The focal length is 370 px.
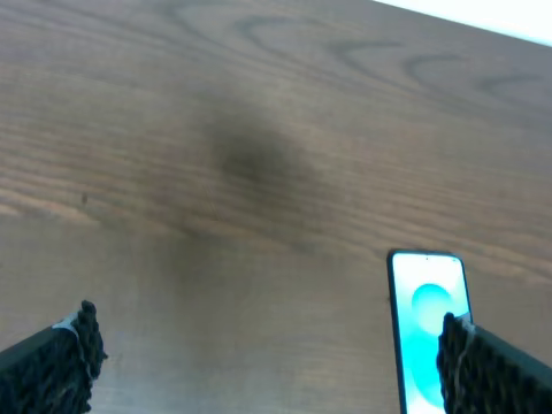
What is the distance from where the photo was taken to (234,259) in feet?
1.047

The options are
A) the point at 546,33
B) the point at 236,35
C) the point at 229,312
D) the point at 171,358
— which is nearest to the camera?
the point at 171,358

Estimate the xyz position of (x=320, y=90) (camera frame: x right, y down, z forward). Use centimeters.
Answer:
(4.9, -12.8, 41.0)

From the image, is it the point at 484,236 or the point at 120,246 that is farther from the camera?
the point at 484,236

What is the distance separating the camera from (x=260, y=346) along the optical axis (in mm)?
297

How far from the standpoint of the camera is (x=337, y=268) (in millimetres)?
336

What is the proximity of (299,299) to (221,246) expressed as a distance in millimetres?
80

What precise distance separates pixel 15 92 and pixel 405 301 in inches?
15.61

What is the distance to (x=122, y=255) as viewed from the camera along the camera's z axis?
30.0 centimetres

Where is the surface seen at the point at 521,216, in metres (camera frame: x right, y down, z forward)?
(0.267, 0.011, 0.405)

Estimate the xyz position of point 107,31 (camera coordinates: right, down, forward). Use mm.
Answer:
(-172, -179, 378)

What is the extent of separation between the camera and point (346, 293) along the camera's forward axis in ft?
1.081

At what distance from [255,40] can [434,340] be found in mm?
355

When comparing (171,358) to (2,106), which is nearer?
(171,358)

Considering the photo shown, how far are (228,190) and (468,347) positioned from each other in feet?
0.893

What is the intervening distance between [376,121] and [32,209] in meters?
0.341

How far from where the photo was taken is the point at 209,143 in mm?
356

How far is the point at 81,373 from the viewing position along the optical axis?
0.093 metres

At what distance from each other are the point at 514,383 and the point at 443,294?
29.1cm

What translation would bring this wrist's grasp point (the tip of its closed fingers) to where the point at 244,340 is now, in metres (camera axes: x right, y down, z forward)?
(-0.024, 0.073, 0.201)

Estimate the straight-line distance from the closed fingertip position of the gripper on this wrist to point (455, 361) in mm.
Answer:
48

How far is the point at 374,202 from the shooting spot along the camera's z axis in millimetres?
371

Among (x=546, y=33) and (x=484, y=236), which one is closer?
(x=484, y=236)

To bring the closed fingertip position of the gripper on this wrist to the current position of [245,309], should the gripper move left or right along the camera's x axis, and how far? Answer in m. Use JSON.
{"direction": "left", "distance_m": 0.024}

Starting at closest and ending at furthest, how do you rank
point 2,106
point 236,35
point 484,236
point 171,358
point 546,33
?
1. point 171,358
2. point 2,106
3. point 484,236
4. point 236,35
5. point 546,33

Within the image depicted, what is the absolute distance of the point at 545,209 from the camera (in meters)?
0.417

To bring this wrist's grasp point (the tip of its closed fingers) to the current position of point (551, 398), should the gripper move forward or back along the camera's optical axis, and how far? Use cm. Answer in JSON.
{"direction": "back", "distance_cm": 3.1}
